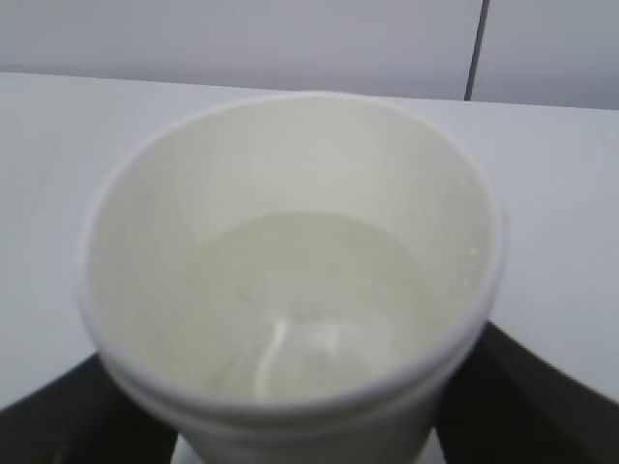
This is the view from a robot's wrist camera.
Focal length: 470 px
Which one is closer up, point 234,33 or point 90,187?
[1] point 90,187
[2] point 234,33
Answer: 1
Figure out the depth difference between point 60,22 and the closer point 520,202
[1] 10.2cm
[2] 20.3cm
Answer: 1
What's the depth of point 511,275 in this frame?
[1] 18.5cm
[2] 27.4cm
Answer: 1
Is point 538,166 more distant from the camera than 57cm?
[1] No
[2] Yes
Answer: 1
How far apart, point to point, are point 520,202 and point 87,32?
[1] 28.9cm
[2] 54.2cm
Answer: 1
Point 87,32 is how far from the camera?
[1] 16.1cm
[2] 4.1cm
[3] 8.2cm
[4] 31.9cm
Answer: 4
